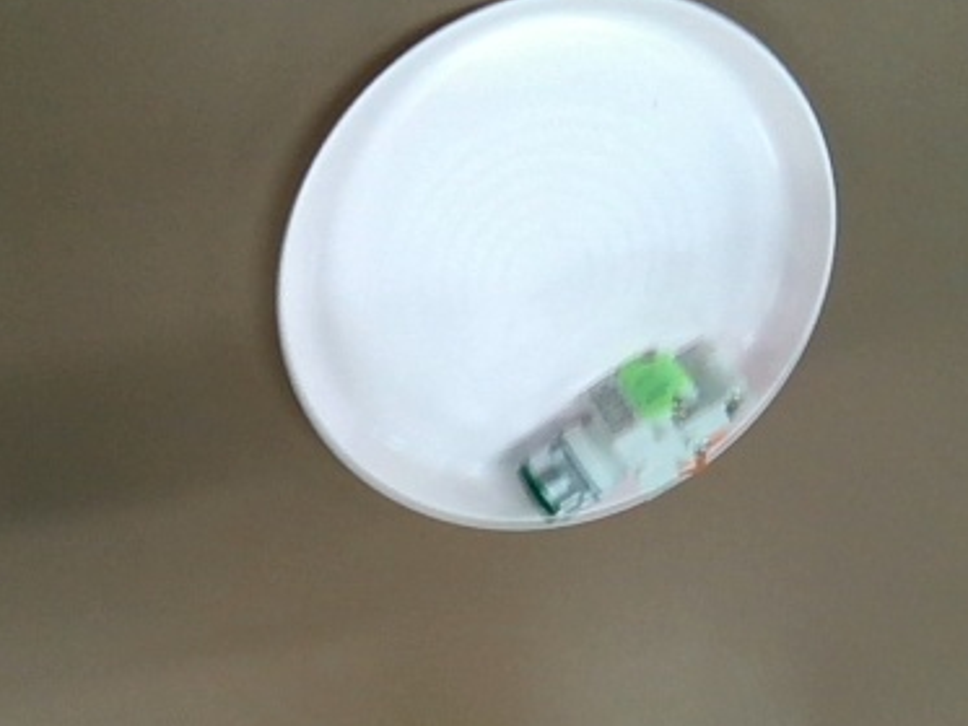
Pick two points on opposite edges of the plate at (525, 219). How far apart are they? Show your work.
Physical size ≈ 18.7 cm
Edges: (347, 466), (767, 46)
Apparent size = √((767 - 347)² + (466 - 46)²) = 594 px
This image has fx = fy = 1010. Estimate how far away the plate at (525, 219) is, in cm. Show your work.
Depth = focal length × physical size / apparent size = 1010 × 18.7 / 594 = 31.8 cm
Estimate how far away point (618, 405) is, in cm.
35.3
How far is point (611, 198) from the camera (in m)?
0.328
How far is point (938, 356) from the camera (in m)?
0.384
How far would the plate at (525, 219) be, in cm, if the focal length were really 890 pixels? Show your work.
Depth = focal length × physical size / apparent size = 890 × 18.7 / 594 = 28.0 cm
